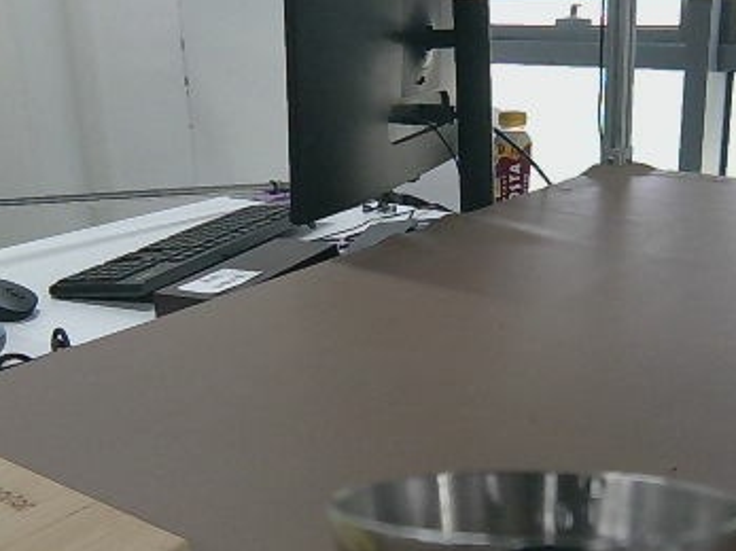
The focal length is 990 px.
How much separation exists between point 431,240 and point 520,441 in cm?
46.9

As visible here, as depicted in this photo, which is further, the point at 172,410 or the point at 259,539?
the point at 172,410

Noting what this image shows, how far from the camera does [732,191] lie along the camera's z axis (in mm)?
1180

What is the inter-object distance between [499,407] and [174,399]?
8.13 inches

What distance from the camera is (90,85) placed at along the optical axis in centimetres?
257.0

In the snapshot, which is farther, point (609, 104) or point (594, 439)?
point (609, 104)

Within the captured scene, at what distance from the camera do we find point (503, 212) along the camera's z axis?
3.635 ft

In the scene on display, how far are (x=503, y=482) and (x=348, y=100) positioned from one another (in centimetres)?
85.1

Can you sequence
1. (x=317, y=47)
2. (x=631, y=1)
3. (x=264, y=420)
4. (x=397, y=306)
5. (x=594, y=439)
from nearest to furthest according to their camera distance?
(x=594, y=439) < (x=264, y=420) < (x=397, y=306) < (x=317, y=47) < (x=631, y=1)

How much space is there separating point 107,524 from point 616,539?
337 millimetres

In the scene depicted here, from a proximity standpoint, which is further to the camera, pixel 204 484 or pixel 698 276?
pixel 698 276

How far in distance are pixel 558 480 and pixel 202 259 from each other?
1.105 metres

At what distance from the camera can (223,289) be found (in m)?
0.986

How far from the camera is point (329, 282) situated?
87.0 centimetres

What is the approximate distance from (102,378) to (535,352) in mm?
296

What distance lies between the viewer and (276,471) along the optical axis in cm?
53.5

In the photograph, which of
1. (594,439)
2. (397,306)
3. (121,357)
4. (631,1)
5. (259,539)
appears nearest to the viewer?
(259,539)

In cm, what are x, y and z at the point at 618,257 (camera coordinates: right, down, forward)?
(23.6, -1.7, 91.7)

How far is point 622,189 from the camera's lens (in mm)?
1212

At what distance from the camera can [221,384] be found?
65.6 cm

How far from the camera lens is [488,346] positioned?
0.703 m

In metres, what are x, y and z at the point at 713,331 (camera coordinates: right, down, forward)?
(0.255, 0.041, 0.711)

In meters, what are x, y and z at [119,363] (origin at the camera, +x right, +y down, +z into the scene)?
(-0.173, 0.062, 0.703)
